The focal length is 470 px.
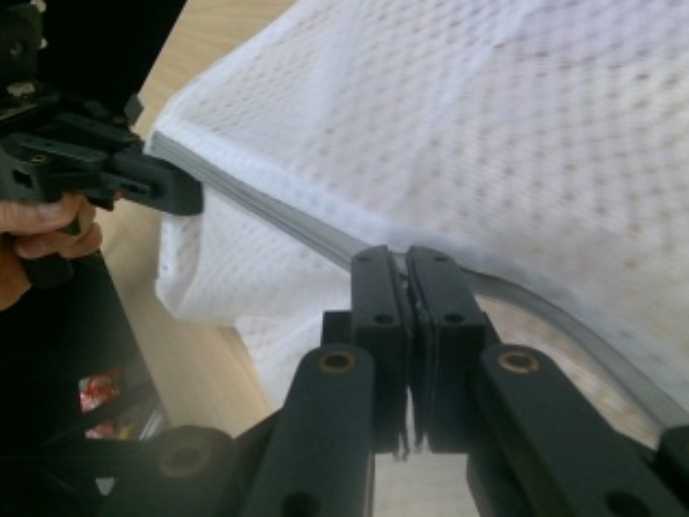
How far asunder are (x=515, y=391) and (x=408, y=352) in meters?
0.023

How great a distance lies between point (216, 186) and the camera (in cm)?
19.0

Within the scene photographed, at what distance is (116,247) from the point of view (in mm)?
367

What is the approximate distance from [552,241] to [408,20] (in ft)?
0.400

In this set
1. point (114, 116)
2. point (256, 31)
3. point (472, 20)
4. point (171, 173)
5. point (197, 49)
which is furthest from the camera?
point (197, 49)

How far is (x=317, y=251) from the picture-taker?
15.5 centimetres

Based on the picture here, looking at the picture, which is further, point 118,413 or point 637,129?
point 118,413

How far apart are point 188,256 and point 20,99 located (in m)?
0.110

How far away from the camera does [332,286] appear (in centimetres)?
17.3

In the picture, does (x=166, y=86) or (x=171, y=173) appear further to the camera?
(x=166, y=86)

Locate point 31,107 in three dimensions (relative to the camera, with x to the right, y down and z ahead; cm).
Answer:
(-14.4, -6.9, 21.9)

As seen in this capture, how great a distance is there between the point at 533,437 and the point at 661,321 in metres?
0.056

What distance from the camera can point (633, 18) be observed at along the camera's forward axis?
12.5cm

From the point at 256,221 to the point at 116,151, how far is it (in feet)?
0.255

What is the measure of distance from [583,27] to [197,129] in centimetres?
14.1

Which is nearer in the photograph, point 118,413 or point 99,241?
point 99,241

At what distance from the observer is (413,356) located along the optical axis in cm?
8.3

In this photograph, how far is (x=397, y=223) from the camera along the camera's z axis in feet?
0.449

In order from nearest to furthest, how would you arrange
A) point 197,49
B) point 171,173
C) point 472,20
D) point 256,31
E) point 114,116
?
point 472,20 < point 171,173 < point 114,116 < point 256,31 < point 197,49

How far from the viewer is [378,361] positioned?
7.8 cm

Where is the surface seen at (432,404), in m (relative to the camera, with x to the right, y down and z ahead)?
(0.015, 0.024, 0.078)

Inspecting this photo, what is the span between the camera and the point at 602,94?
0.128 m

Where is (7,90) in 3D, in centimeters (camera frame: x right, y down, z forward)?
(-15.3, -7.6, 21.7)
